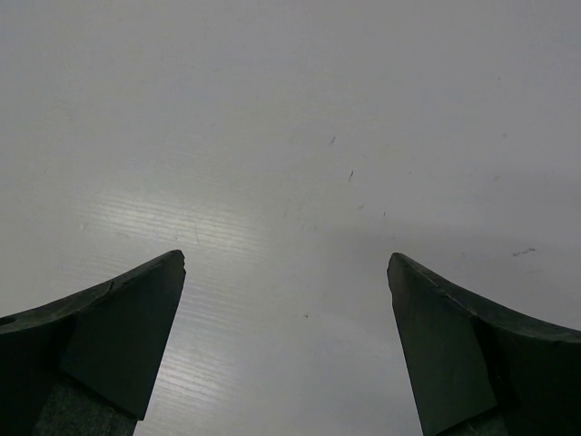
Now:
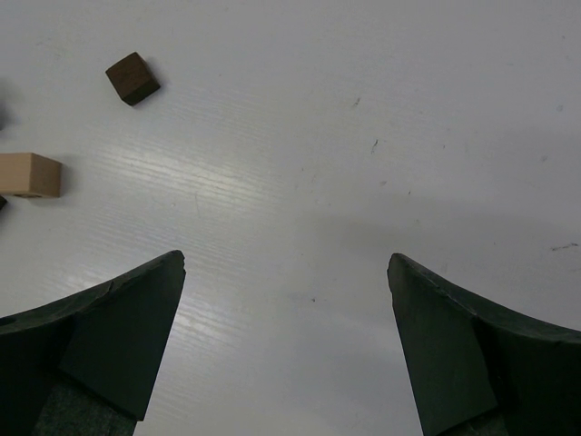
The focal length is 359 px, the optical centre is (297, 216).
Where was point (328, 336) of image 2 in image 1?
[322, 349]
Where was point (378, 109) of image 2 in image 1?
[351, 145]
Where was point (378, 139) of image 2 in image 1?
[353, 170]
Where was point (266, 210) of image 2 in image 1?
[259, 237]
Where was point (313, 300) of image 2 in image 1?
[306, 316]
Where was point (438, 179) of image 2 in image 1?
[408, 200]
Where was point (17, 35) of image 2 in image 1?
[36, 102]
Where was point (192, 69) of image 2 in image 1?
[189, 121]
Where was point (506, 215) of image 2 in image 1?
[469, 228]
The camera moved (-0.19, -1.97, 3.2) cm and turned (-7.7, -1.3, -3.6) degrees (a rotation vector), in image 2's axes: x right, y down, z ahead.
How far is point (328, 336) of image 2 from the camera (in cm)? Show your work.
In image 1: (322, 349)
Lens distortion: small
Without the rotation = (322, 349) rotated by (7.7, 1.3, 3.6) degrees = (322, 298)
Parallax in y = 298 - 336 = -38 px
Pixels from centre = 298 - 216 = 82 px
Depth = (focal length * move down - pixels from centre * move ahead) / parallax = (359 * (-1.97) - 82 * 3.2) / (-38) = (-707.23 - 262.4) / (-38) = -969.63 / (-38) = 25.5 cm
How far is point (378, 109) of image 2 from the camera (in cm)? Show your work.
In image 1: (351, 145)
Lens distortion: small
Without the rotation = (351, 145) rotated by (7.7, 1.3, 3.6) degrees = (368, 97)
Parallax in y = 97 - 109 = -12 px
Pixels from centre = 97 - 216 = -119 px
Depth = (focal length * move down - pixels from centre * move ahead) / parallax = (359 * (-1.97) - (-119) * 3.2) / (-12) = (-707.23 - (-380.8)) / (-12) = -326.43 / (-12) = 27.2 cm
